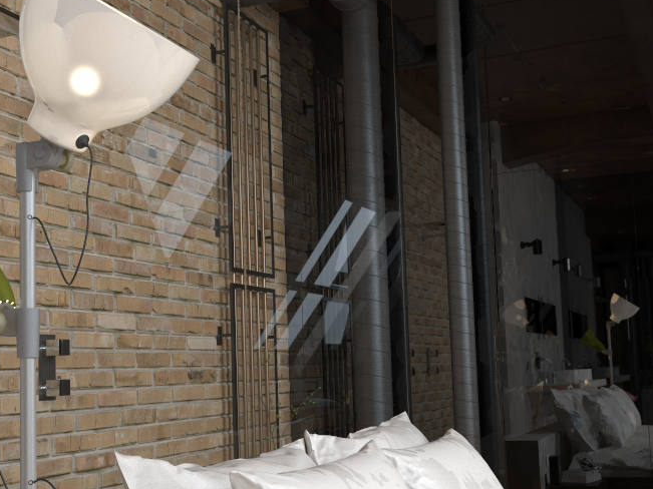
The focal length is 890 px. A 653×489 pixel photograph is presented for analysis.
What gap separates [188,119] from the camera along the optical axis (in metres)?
2.50

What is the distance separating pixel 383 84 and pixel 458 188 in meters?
0.88

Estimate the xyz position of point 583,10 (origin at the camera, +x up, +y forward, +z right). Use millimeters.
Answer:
(1241, 4694, 1361)

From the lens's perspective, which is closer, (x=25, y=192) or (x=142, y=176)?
(x=25, y=192)

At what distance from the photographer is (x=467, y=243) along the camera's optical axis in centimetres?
460

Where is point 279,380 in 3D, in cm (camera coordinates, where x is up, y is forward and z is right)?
(-43, 284, -15)

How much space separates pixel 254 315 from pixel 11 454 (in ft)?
3.41

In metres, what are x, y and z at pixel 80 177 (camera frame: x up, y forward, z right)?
(0.15, 2.07, -0.55)

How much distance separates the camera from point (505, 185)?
15.6 feet

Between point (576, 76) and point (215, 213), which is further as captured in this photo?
point (576, 76)

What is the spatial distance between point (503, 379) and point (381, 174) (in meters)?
1.46

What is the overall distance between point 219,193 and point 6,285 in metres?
1.22

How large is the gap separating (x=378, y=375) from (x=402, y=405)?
0.30 m

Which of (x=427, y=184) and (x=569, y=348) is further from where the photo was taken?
(x=427, y=184)

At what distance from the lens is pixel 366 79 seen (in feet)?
12.4

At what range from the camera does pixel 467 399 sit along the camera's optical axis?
14.6ft

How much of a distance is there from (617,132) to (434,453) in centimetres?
256

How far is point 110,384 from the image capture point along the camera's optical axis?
209cm

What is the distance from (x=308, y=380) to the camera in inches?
119

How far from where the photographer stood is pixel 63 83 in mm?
1296

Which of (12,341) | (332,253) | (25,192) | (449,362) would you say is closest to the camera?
(25,192)

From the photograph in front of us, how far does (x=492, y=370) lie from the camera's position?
15.3 feet

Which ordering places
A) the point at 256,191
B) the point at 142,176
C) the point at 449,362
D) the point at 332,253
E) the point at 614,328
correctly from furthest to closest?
1. the point at 449,362
2. the point at 614,328
3. the point at 332,253
4. the point at 256,191
5. the point at 142,176
